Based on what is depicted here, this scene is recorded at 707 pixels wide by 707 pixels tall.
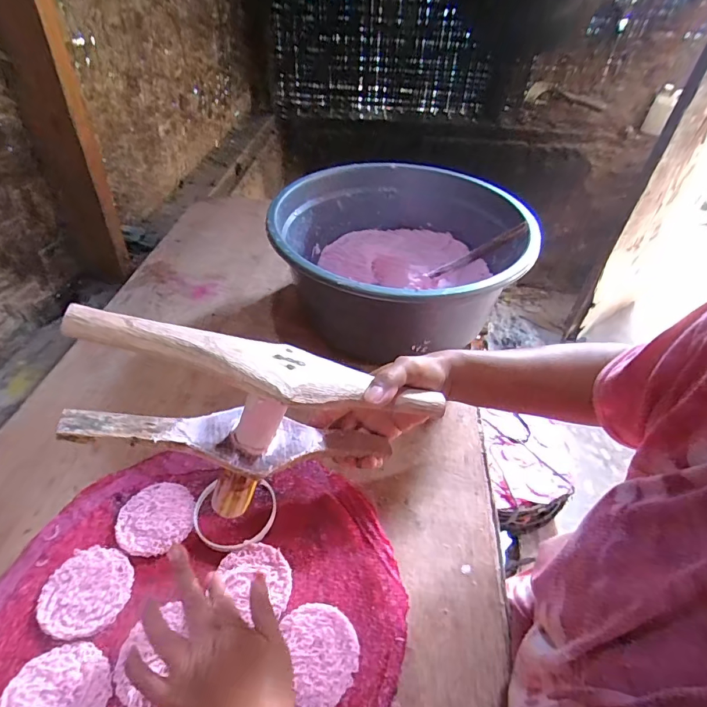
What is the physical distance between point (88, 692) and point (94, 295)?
0.781 m

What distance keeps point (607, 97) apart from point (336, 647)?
2268 mm

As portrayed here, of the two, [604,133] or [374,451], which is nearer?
[374,451]

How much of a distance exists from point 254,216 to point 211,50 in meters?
0.802

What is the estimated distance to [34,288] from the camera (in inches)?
31.61

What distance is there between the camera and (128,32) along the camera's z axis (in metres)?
0.946

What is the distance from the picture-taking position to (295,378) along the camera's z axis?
312 millimetres

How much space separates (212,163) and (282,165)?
0.595m

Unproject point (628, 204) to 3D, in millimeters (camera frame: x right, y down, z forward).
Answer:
(1366, -739, 2107)

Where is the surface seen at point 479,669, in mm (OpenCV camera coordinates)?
(117, 294, 394)

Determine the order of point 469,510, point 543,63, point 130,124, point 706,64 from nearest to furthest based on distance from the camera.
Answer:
1. point 469,510
2. point 130,124
3. point 706,64
4. point 543,63

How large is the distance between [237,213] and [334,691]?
95.5cm

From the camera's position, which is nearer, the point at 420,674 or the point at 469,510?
the point at 420,674

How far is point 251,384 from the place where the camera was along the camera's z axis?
0.297 meters

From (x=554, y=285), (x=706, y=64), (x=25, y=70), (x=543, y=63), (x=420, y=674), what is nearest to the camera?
(x=420, y=674)

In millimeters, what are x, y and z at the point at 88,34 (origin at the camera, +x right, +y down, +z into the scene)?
(-525, -631, 838)

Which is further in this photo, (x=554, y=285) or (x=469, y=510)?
(x=554, y=285)

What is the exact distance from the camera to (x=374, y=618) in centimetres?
40.5

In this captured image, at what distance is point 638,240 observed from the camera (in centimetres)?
187.9

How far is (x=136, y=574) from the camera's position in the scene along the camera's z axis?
42.9 cm

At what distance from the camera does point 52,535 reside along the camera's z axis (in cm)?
44.8

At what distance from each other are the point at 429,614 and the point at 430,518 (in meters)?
0.101

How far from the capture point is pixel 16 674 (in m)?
0.361
